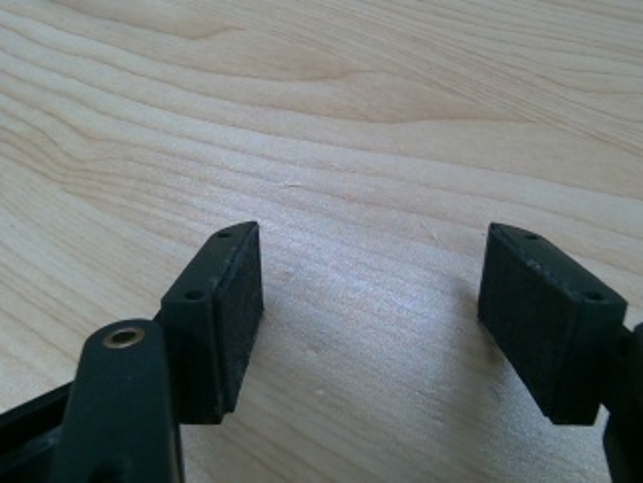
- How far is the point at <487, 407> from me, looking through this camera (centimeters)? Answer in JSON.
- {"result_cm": 9.8}
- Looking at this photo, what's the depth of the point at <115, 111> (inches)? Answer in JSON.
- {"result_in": 5.7}
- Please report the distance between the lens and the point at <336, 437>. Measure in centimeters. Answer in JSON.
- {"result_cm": 9.6}
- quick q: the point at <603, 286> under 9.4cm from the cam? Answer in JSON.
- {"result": true}
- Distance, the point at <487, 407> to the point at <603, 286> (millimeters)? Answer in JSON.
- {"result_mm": 44}
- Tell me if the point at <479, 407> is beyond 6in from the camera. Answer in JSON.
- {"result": false}
